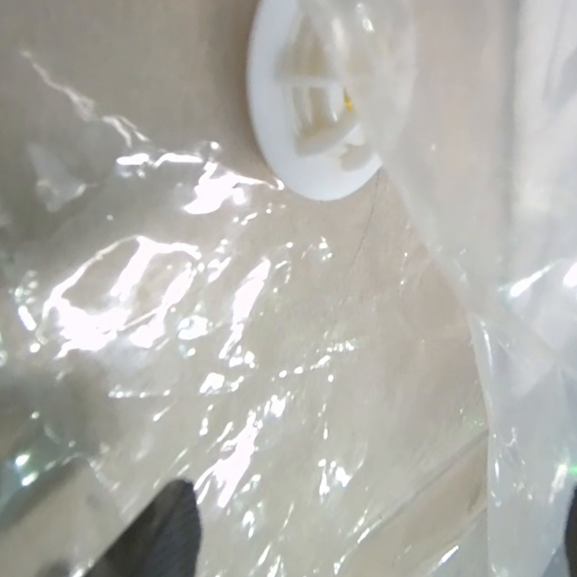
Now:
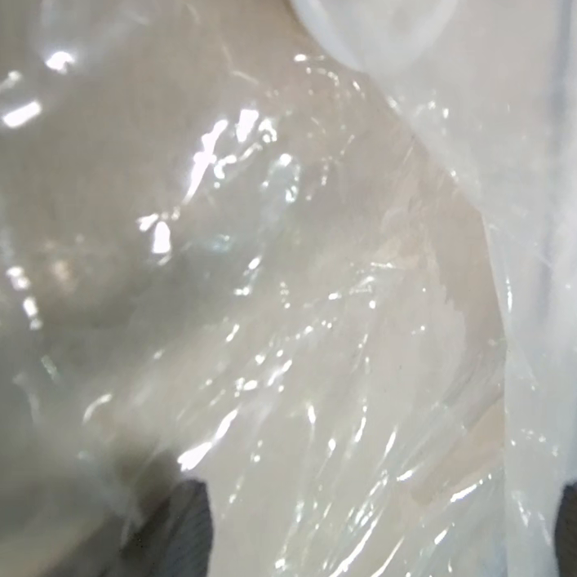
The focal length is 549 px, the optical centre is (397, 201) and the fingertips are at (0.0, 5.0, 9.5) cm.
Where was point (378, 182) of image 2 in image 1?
[333, 279]
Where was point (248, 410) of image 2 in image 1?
[224, 469]
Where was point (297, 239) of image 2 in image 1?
[265, 324]
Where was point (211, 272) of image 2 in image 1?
[194, 352]
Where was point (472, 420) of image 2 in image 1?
[431, 482]
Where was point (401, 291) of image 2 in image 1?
[355, 368]
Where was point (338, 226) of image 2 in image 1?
[299, 314]
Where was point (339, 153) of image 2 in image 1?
[300, 258]
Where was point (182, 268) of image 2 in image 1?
[172, 349]
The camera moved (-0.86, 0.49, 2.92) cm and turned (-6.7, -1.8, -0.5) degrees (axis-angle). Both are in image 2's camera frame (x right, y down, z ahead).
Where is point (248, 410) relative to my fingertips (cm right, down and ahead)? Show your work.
Match in image 1: (224, 469)
Lens distortion: small, but non-square pixels can throw off triangulation
Depth by eye ≈ 10.1 cm
Right of the camera ≈ -2.7 cm
Down from the camera ≈ 3.6 cm
Offset = (right, down, depth) − fingertips = (-2.7, 3.6, 10.1) − (0.0, 5.0, 9.5) = (-2.7, -1.4, 0.6) cm
Between the fingers? maybe
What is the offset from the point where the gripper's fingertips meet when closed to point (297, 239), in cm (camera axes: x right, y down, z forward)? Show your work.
Match in image 1: (265, 324)
Lens distortion: small, but non-square pixels can throw off triangulation
Depth by eye ≈ 9.8 cm
Right of the camera = (x − centre x) × depth / focal length = (297 − 397) × 9.8 / 549 = -1.8 cm
Down from the camera = (y − centre y) × depth / focal length = (239 − 201) × 9.8 / 549 = 0.7 cm
Offset = (right, down, depth) − fingertips = (-1.8, 0.7, 9.8) − (0.0, 5.0, 9.5) = (-1.8, -4.3, 0.3) cm
Between the fingers? no
